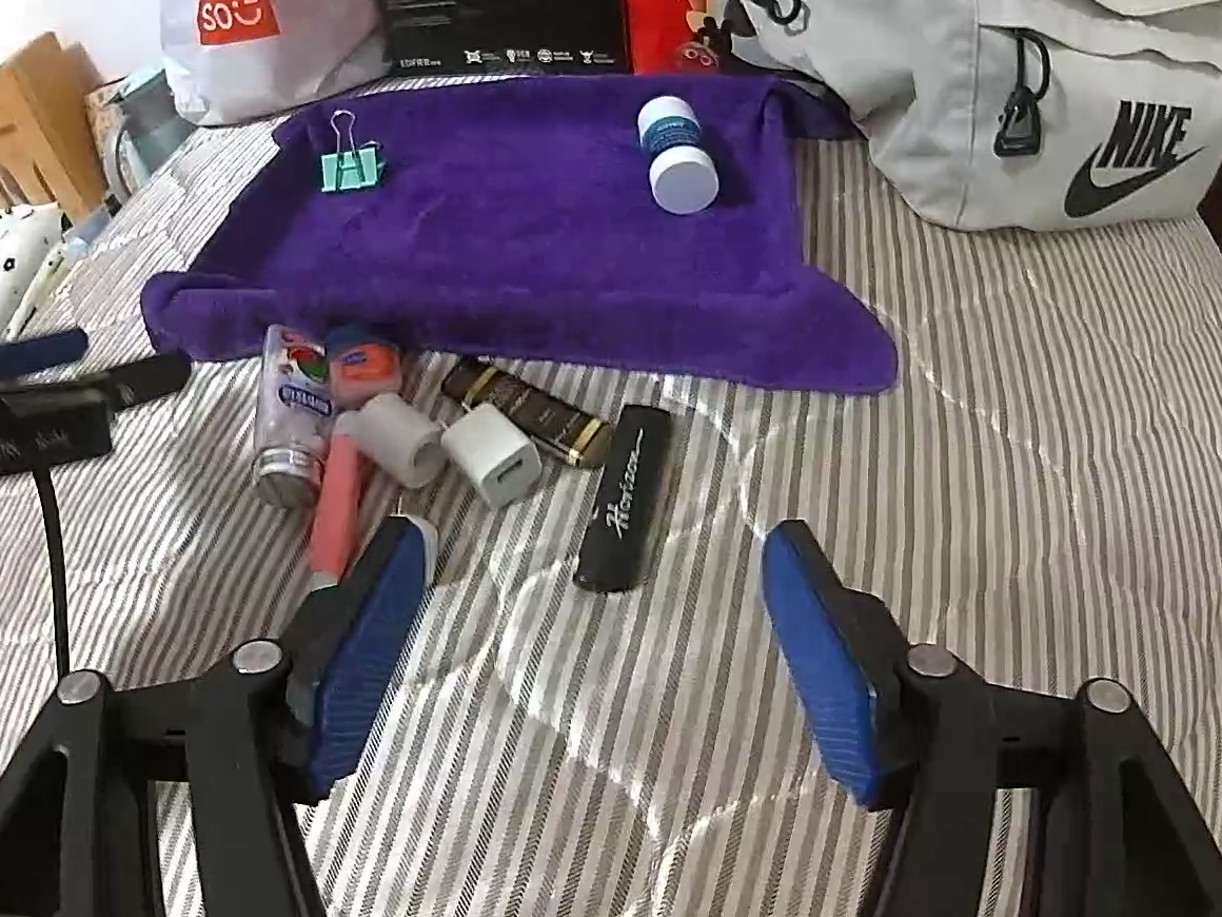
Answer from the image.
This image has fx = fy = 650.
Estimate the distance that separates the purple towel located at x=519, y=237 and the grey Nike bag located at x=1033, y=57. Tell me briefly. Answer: Straight line: 293 mm.
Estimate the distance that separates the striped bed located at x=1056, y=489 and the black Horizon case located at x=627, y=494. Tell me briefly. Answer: Straight line: 188 mm.
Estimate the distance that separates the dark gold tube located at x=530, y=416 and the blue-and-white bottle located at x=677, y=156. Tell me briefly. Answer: Straight line: 158 mm.
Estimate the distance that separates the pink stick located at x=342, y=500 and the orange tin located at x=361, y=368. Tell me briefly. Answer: Straight line: 63 mm.
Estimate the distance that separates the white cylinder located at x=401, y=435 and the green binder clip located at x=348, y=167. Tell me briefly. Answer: Straight line: 236 mm.
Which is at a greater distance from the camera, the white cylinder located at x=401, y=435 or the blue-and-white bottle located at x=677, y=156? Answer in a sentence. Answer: The blue-and-white bottle is farther.
